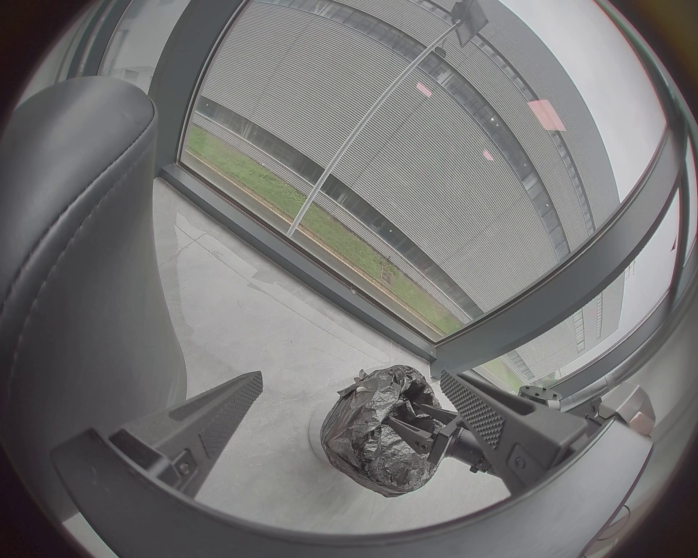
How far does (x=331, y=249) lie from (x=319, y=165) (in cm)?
26.7

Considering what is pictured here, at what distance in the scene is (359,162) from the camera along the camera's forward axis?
1.471 ft

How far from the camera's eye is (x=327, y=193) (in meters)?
0.517

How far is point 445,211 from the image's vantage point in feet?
1.586

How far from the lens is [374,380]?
296 mm

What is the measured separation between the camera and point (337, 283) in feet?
2.257

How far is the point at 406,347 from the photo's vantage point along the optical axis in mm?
760

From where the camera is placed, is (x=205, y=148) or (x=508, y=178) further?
(x=205, y=148)

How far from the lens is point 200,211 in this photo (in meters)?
0.522

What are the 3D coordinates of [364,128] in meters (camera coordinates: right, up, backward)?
(0.037, 0.377, -0.392)

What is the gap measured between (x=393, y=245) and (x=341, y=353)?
1.237 feet

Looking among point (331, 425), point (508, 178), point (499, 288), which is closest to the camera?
point (331, 425)

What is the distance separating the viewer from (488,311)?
2.180 ft

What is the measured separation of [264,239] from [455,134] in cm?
63.1

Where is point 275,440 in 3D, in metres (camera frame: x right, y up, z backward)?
(-0.161, -0.350, -0.319)

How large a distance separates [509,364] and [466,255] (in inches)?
34.88

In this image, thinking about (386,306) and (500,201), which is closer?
(500,201)

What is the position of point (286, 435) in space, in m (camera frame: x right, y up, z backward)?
(-0.141, -0.349, -0.340)

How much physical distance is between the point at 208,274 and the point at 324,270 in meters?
0.377

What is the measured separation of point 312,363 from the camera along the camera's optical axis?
0.494 meters

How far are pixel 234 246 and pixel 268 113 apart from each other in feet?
1.351

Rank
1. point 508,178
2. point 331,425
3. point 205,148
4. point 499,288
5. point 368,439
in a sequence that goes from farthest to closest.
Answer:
1. point 499,288
2. point 205,148
3. point 508,178
4. point 331,425
5. point 368,439

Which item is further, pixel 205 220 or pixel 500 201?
pixel 205 220
